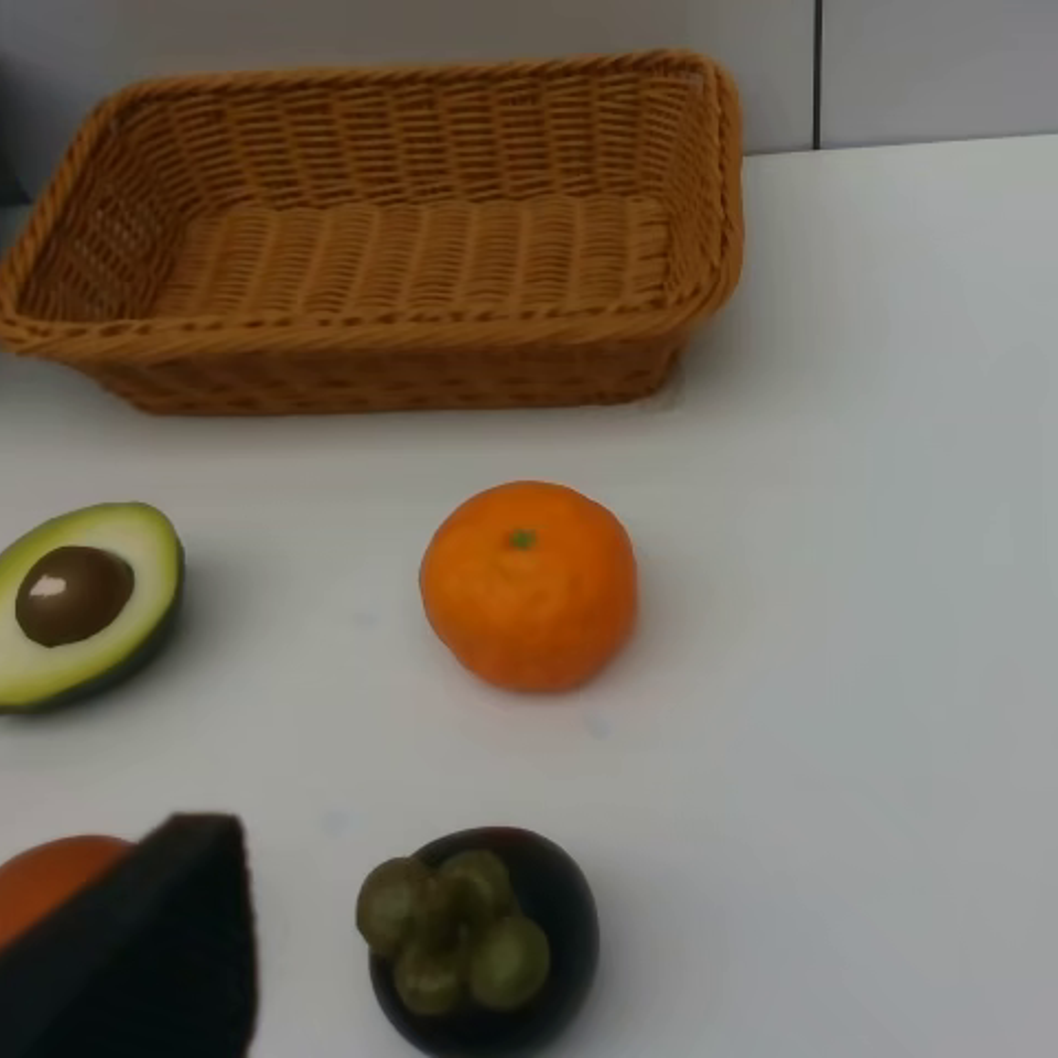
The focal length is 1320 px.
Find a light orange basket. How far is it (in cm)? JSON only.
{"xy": [366, 245], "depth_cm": 65.6}
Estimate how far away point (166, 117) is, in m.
0.647
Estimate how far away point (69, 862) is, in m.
0.382
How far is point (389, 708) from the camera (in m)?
0.464
